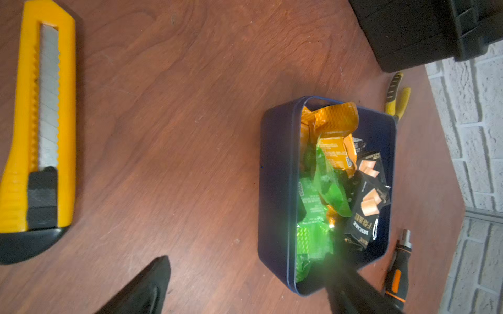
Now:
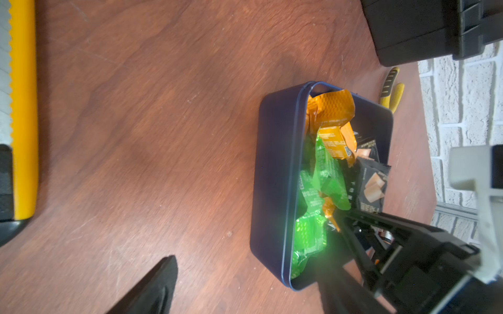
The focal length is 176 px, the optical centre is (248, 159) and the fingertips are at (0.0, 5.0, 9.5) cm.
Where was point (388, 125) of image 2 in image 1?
[391, 134]
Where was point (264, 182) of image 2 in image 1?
[268, 190]
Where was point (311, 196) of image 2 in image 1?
[312, 203]
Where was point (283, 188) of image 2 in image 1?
[284, 195]
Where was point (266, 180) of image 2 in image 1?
[269, 189]
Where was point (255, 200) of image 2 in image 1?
[260, 208]
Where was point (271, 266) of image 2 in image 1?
[276, 271]
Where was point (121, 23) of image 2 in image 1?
[140, 63]
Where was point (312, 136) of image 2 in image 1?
[313, 146]
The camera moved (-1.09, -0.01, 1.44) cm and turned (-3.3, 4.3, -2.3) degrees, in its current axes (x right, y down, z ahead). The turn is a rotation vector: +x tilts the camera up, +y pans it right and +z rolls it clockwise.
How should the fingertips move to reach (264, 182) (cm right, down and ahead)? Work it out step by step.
Same point in image 1: (268, 190)
Lens distortion: small, but non-square pixels can throw off triangulation
Depth: about 17.8 cm
Right of the camera: about 1.7 cm
Down from the camera: about 2.1 cm
Offset = (right, down, depth) - fingertips = (1.7, 2.1, 17.8) - (0.0, 5.0, 9.5) = (1.7, -2.9, 8.3) cm
Would closing now pinch that exact spot? no
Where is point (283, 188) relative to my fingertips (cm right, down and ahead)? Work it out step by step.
Same point in image 1: (284, 195)
Lens distortion: small
With the camera's turn undone = (284, 195) rotated by (3.3, -4.3, 2.3) degrees = (269, 185)
Disparity in x = 269 - 283 = -14 px
Pixels from centre = 269 - 248 = 21 px
Depth = (focal length * move right - pixels from centre * move ahead) / disparity = (176 * (-1.09) - 21 * 1.44) / (-14) = (-191.84 - 30.24) / (-14) = -222.08 / (-14) = 15.9 cm
Right of the camera: about 3.1 cm
Down from the camera: about 2.4 cm
Offset = (right, down, depth) - fingertips = (3.1, 2.4, 15.9) - (0.0, 5.0, 9.5) = (3.1, -2.6, 6.4) cm
Would closing now pinch that exact spot? no
